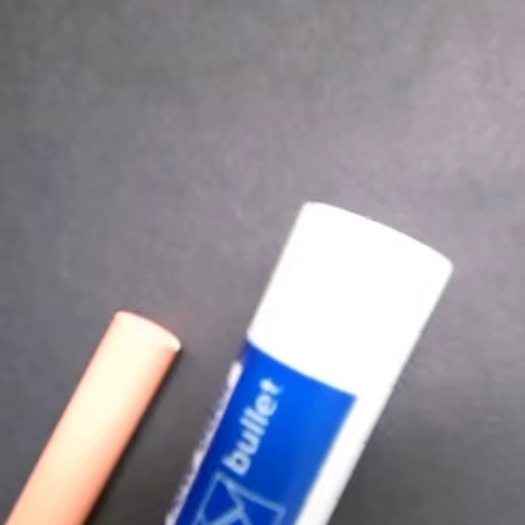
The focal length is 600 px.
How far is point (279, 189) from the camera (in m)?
0.080
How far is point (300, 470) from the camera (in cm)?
6.2
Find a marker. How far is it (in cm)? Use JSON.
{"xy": [290, 410], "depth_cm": 6.1}
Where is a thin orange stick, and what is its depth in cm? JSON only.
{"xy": [54, 497], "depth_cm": 8.4}
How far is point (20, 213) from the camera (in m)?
0.090
